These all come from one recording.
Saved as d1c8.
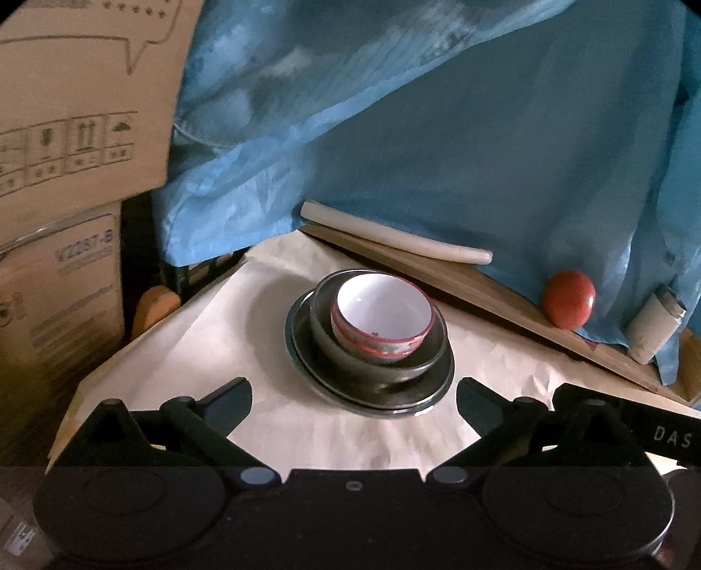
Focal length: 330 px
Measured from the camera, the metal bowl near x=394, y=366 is 10.5 in away.
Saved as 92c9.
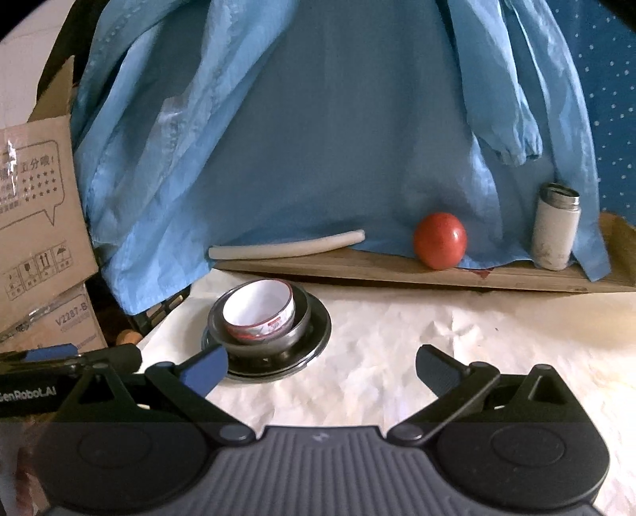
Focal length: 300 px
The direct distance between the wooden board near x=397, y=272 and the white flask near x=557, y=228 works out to 8.6 in.
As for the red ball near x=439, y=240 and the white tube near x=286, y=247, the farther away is the white tube.
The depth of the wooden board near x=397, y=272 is 13.5 in.
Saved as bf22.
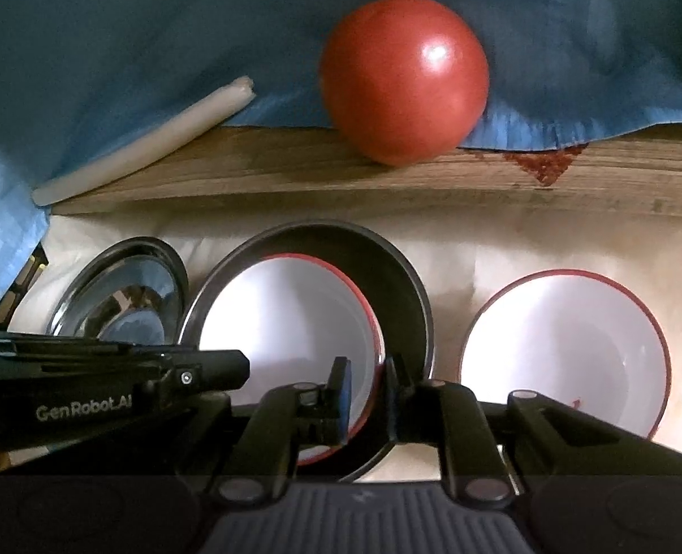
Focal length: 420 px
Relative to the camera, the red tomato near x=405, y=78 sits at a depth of 5.1 in.
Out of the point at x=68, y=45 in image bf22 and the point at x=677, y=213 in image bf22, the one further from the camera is the point at x=68, y=45 in image bf22.
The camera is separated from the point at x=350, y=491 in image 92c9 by 1.5 in.
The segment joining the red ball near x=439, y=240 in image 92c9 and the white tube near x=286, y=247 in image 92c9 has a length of 8.2 in.
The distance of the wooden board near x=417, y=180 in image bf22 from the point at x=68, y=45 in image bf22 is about 9.4 in.
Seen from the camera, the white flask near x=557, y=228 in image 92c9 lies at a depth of 10.5 in.
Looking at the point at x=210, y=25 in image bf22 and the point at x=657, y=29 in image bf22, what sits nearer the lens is the point at x=657, y=29 in image bf22.
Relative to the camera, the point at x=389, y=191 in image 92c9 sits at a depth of 14.4 in.
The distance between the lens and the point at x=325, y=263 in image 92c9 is 15.2 in.
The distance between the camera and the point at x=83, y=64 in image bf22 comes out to 8.3 in.
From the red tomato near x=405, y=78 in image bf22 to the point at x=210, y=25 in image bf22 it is 5.3 in.
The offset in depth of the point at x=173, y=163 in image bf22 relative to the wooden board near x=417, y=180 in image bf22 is 3.0 in.
